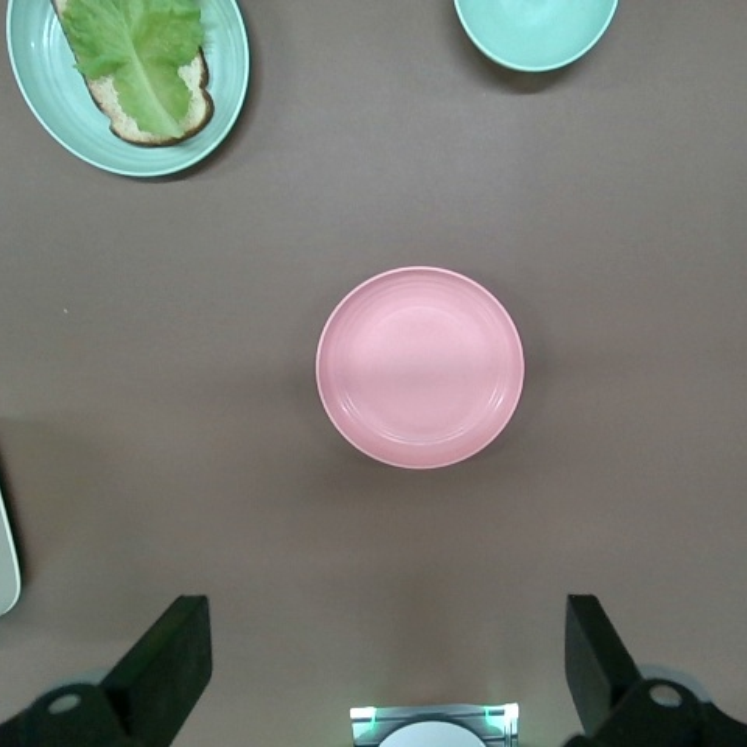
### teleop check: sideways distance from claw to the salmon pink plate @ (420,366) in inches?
Right 0.1 in

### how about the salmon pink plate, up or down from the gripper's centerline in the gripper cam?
Up

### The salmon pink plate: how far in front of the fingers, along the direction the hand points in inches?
17.2 in

